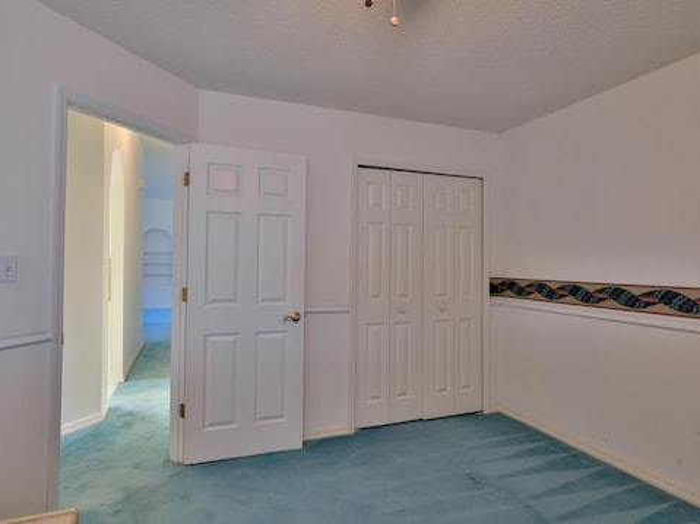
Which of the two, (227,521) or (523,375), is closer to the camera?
(227,521)

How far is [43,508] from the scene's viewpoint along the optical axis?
1.67 meters

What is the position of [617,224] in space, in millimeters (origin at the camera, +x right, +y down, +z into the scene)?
(1729, -245, 2469)

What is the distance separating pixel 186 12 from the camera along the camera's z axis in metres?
1.73

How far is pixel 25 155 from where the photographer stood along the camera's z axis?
164 cm

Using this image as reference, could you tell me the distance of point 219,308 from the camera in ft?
8.08

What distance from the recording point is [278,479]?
2203 millimetres

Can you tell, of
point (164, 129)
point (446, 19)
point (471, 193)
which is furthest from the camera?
point (471, 193)

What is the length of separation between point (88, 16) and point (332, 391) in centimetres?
259

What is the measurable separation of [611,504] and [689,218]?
5.26 ft

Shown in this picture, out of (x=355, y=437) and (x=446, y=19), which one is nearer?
(x=446, y=19)

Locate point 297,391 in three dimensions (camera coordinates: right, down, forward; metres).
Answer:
(-0.36, 0.90, 2.61)

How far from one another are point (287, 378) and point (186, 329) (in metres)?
0.74

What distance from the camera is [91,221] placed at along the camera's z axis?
2921 mm

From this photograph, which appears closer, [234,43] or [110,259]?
[234,43]

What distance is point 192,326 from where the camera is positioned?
2.40 metres

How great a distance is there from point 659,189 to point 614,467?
1.73 m

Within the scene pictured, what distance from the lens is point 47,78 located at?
5.58ft

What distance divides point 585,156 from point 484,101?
0.81 m

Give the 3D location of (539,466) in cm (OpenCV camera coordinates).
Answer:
(119, 128, 238)

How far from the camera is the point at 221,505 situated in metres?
1.95

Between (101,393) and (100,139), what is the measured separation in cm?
200

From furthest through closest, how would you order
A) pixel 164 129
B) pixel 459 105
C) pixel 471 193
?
pixel 471 193, pixel 459 105, pixel 164 129
